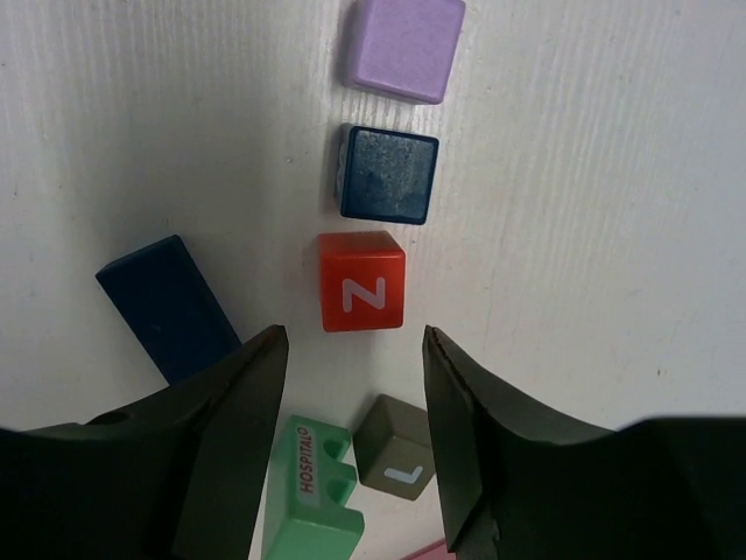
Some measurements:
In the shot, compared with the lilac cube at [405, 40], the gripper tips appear lower.
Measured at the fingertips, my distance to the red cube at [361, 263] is 2.6 centimeters.
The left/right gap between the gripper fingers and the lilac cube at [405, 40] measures 1.5 centimeters to the right.
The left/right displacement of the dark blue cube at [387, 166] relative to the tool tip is 1.1 centimeters to the right.
